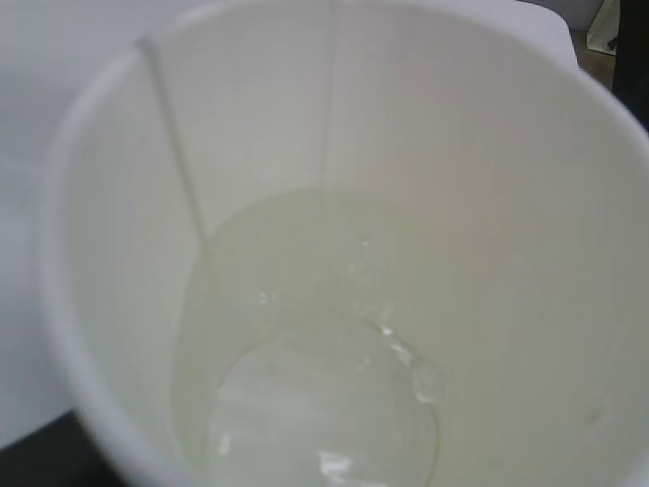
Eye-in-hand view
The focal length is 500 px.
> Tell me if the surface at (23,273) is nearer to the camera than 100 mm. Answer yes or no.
No
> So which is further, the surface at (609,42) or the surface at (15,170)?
The surface at (609,42)
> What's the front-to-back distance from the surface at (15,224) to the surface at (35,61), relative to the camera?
76 mm
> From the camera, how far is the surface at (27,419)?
177 mm
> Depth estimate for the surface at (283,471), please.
179 mm
